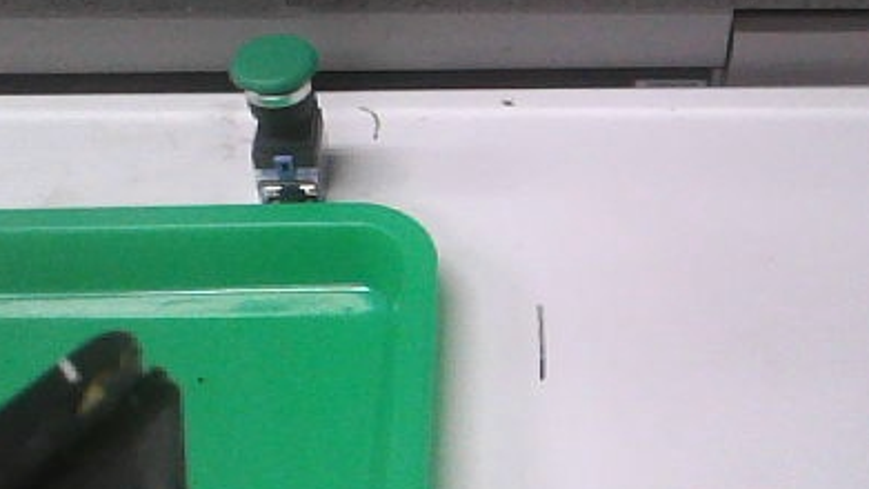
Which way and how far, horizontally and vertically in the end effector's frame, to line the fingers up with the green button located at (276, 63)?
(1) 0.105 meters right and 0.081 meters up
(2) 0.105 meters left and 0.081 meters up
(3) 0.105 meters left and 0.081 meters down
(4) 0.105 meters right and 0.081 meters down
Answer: 3
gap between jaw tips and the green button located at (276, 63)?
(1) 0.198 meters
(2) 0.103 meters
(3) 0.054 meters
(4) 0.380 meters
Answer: 4
